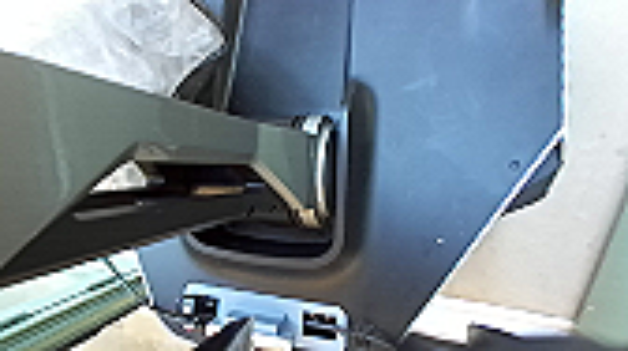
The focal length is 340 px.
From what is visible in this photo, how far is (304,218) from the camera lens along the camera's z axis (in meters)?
0.36

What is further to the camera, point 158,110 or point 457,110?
point 457,110

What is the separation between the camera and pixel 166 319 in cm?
48.2

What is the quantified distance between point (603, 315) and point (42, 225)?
0.77 metres

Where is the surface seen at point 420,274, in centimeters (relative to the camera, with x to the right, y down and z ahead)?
(12.0, 11.1, 37.7)

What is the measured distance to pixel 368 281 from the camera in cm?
39.1

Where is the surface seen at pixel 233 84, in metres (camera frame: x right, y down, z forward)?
(-0.113, -0.131, 0.482)

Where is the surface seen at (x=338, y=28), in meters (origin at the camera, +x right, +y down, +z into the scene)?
(0.032, -0.187, 0.429)

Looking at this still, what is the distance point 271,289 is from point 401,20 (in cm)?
36.5

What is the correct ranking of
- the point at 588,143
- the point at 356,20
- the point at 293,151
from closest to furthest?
the point at 293,151 → the point at 356,20 → the point at 588,143

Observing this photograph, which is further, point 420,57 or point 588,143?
point 588,143

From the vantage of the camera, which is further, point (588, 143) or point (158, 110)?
point (588, 143)

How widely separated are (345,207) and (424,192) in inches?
3.54

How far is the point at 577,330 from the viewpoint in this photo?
0.59m

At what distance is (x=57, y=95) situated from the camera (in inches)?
4.83

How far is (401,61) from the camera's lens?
0.39 metres

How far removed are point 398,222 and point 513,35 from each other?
237 mm

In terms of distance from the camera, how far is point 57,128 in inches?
4.89

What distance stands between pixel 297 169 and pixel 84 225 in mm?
193

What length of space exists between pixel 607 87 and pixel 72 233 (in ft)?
2.36

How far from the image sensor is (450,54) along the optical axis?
381 millimetres

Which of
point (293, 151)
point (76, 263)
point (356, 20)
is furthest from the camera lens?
point (356, 20)

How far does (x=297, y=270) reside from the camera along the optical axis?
16.20 inches
